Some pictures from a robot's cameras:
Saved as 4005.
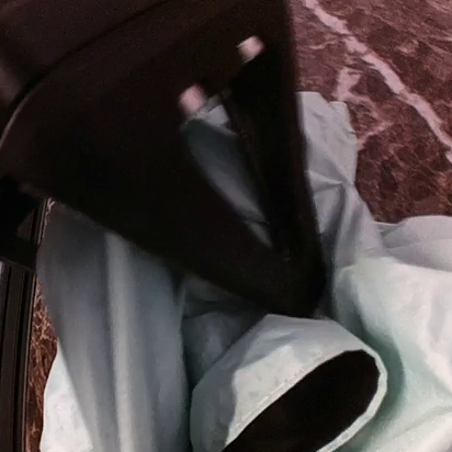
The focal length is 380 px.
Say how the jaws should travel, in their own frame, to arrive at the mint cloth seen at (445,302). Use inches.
right: 2.4 inches / up: 1.8 inches / back: 0.2 inches
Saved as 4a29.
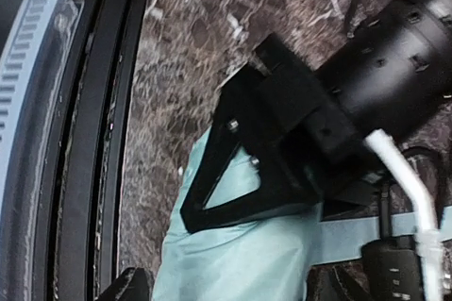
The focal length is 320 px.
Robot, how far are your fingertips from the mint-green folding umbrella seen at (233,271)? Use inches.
about 1.6 inches
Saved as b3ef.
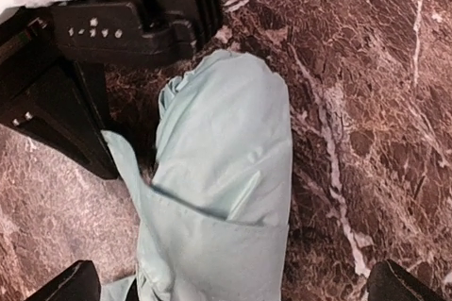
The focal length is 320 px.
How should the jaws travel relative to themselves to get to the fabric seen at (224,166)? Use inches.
left: 0.2 inches / up: 0.8 inches / forward: 1.5 inches
